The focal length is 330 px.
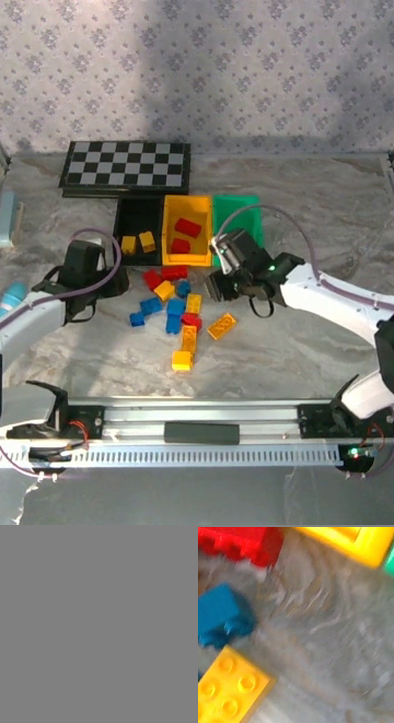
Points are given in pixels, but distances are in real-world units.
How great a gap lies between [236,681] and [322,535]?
0.088 m

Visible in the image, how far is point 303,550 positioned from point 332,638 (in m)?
0.057

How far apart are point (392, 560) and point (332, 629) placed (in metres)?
0.055

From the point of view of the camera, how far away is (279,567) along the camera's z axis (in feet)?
0.663

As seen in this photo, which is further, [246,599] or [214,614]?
[246,599]

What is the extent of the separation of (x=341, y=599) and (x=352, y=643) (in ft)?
0.086

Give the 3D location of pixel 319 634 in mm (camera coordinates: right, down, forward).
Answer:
(14, 6, 191)

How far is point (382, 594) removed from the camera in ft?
0.614

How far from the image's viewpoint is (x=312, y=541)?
201mm

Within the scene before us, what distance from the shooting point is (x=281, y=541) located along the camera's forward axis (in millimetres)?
200

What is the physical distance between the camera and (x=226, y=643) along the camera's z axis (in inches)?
7.61

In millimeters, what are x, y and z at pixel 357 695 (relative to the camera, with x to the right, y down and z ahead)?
(35, 40, 180)

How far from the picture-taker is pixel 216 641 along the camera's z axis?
180 millimetres

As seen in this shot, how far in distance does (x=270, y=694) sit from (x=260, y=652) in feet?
0.084

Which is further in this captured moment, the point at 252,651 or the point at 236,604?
the point at 252,651

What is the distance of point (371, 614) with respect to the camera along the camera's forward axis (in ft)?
0.612

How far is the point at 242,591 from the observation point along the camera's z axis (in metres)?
0.204

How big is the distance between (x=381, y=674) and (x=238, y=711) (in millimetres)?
81

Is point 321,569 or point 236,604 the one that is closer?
point 236,604

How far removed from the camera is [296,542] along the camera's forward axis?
20.3 cm

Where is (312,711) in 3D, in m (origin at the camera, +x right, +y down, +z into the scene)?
(0.010, 0.049, 0.184)
